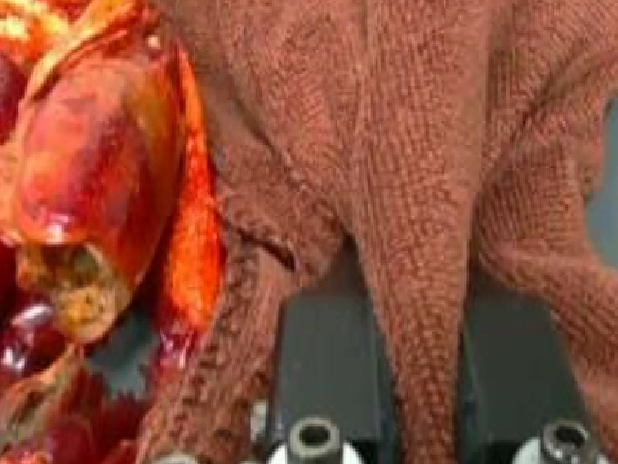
Pixel (574, 226) sits 5 inches from the camera.
Looking through the camera, pixel (569, 2) is about 6 inches away.
The rust-red towel at (398, 73) sits 5 inches from the camera.
The camera is separated from pixel (525, 194) by 5 inches.
In this image, the depth of pixel (478, 126) is roughly 5 inches.
From the lens, pixel (129, 21) is about 6 inches away.
